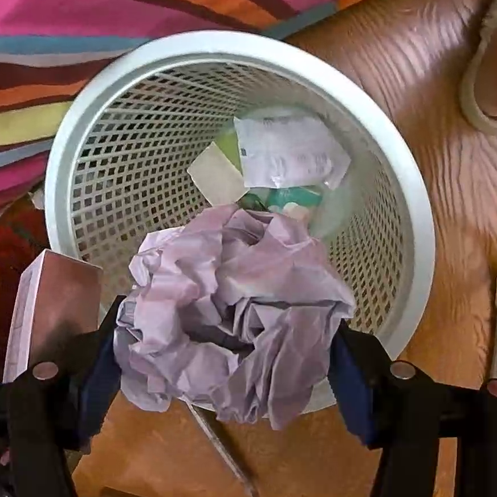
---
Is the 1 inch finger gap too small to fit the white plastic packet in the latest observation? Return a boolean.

True

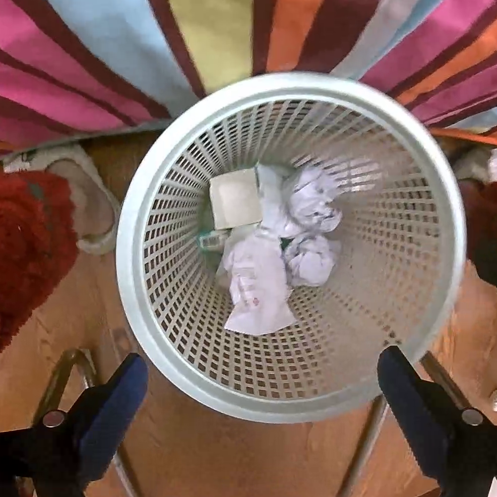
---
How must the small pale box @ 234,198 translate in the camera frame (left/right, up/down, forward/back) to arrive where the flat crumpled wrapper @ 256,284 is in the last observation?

Right by 0.9 inches, then down by 3.4 inches, then back by 0.7 inches

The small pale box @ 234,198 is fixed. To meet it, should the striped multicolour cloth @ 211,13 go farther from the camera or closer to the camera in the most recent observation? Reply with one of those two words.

Farther

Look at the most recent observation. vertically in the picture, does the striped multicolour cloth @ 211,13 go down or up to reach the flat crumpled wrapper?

Down

